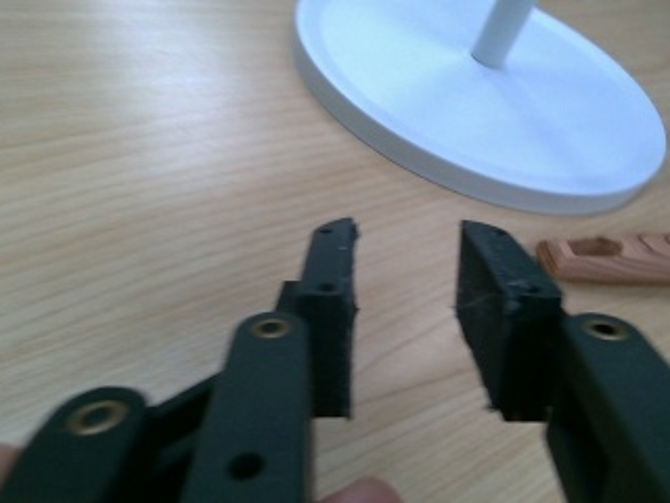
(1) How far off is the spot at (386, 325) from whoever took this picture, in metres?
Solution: 0.139 metres
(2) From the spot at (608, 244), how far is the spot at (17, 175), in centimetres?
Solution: 20.2 centimetres
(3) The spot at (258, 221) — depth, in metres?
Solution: 0.155 metres
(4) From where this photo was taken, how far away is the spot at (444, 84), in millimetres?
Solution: 218 millimetres
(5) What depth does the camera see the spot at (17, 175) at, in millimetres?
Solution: 147 millimetres
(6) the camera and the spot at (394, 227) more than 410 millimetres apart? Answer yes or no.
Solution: no
